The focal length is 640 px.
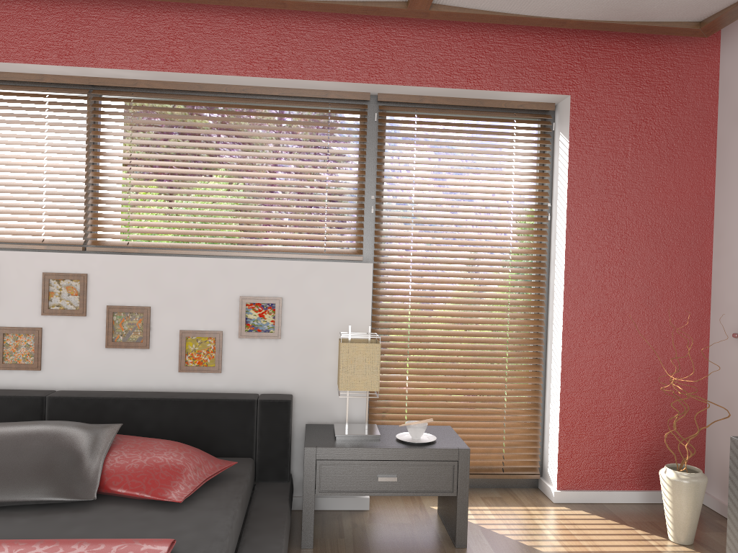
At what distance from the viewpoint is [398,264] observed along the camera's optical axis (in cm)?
341

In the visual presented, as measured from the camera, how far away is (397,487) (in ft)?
8.82

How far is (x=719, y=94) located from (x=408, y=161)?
1.66 metres

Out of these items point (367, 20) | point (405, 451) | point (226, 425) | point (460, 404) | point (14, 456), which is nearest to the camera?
point (14, 456)

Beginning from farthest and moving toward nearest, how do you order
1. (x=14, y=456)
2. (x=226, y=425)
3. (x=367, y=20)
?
(x=367, y=20)
(x=226, y=425)
(x=14, y=456)

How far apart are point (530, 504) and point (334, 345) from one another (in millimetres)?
1299

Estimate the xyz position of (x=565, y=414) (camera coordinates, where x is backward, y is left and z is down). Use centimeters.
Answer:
(-330, -101, 71)

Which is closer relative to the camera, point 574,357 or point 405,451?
point 405,451

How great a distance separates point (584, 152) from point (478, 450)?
1671mm

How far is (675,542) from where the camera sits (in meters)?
2.83

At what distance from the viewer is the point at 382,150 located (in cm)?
343

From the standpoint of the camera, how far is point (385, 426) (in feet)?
9.99

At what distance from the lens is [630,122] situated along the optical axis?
331 centimetres

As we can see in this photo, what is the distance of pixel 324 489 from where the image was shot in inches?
105

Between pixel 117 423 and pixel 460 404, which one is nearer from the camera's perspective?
pixel 117 423

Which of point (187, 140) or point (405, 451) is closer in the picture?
point (405, 451)

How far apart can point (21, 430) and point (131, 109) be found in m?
1.69

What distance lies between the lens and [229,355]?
3.06m

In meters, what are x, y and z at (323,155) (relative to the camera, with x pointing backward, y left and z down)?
(-3.42, 0.24, -0.65)

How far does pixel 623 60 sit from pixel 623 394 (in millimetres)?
1730

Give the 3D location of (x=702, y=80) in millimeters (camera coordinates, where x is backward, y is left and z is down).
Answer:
(-3345, -1744, -1028)

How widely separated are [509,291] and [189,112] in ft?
6.39

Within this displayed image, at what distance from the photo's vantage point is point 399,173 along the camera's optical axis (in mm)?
3400
